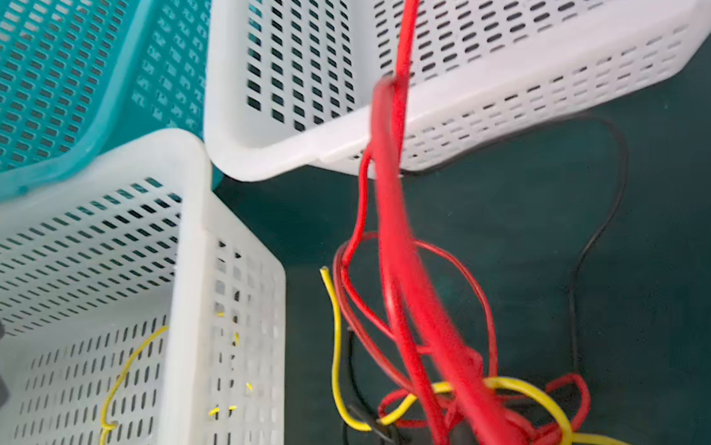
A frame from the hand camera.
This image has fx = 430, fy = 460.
What is the depth value of the point at x=454, y=253?
A) 24.4 centimeters
B) 17.3 centimeters
A
What is the depth value of the point at x=102, y=141?
A) 11.9 centimeters
B) 25.8 centimeters
B
What is the depth value of the point at x=674, y=2?
A) 11.5 centimeters
B) 21.5 centimeters
A
What is the depth value of the point at x=11, y=111?
A) 22.4 centimeters
B) 45.0 centimeters
C) 11.2 centimeters
D) 5.6 centimeters
B
What is the depth value of the point at x=612, y=143?
A) 43.9 centimeters
B) 21.1 centimeters
C) 4.9 centimeters
D) 10.1 centimeters
B
